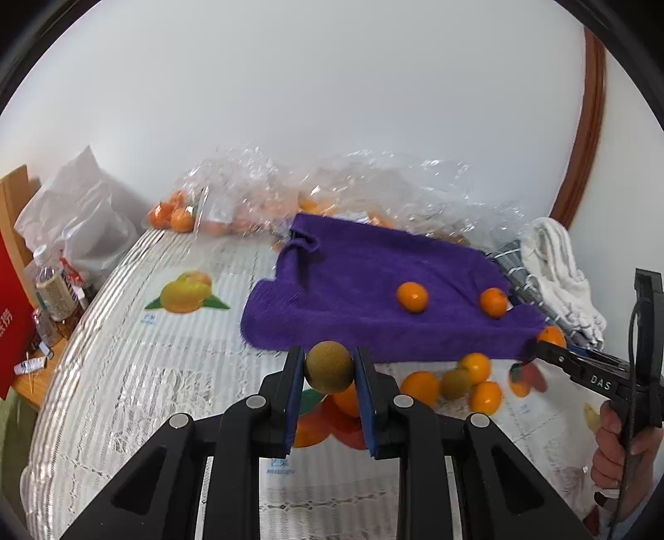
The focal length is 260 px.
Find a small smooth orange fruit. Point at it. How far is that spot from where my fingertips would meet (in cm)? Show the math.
Where the fingertips would meet: pixel (329, 355), depth ≈ 13.1 cm
Small smooth orange fruit: pixel (411, 295), depth ≈ 26.2 cm
Ahead = object depth - fingertip depth = 26.2 - 13.1 = 13.1 cm
Right of the fingertips ≈ 8.7 cm
Down from the fingertips ≈ -2.7 cm
Straight-line distance = √(ahead² + right² + down²) = √(13.1² + 8.7² + (-2.7)²) = 16.0 cm
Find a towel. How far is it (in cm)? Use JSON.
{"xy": [547, 256], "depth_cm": 36.4}
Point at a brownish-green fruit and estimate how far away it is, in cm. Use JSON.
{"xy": [328, 364], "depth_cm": 10.7}
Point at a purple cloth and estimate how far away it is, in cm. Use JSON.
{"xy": [340, 272], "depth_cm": 30.7}
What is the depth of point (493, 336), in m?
0.227
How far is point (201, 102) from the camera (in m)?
0.310
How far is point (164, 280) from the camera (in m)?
0.236
